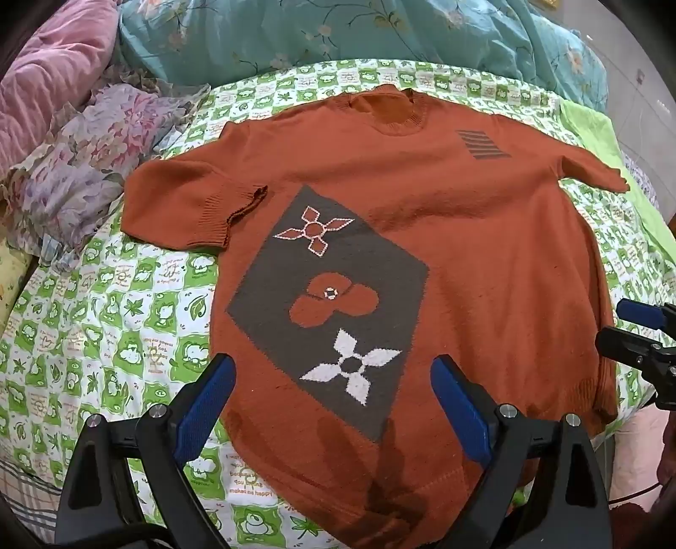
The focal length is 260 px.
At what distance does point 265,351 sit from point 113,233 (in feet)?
0.980

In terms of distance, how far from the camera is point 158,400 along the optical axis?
17.2cm

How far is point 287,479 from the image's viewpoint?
0.436ft

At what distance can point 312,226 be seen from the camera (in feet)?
0.801

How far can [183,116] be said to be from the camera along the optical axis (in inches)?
14.52

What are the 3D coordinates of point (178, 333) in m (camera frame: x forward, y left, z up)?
(0.203, 0.138, -0.044)

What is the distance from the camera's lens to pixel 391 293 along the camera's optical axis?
0.211m

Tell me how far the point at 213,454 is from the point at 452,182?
0.358m

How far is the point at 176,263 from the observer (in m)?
0.244

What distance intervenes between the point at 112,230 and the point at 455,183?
46.2cm

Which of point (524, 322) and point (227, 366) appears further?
point (524, 322)

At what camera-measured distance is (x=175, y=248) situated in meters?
0.249

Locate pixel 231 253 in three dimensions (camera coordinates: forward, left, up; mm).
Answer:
(232, 95, 29)

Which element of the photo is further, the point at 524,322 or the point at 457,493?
the point at 524,322

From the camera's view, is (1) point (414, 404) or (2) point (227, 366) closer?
(2) point (227, 366)

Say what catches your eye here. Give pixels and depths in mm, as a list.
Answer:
- orange sweater [444, 237]: 240 mm

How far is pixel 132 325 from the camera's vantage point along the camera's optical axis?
0.668ft

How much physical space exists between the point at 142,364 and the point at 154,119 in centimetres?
42.9
